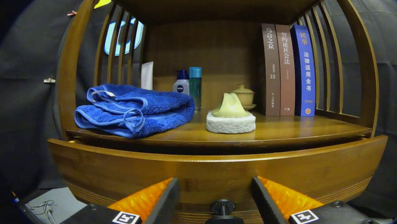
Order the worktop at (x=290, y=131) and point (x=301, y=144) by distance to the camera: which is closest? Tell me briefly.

Closer: point (x=301, y=144)

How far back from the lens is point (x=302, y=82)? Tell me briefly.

About 30.9 centimetres.

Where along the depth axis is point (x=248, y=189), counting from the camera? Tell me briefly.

13.5 centimetres or so.

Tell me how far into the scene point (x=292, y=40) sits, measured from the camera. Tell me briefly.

Point (x=292, y=40) sits about 31.7 centimetres away.

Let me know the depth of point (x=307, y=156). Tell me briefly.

The depth is 12.7 centimetres.

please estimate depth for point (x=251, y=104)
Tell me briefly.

The camera is 43.1 centimetres from point (x=251, y=104).

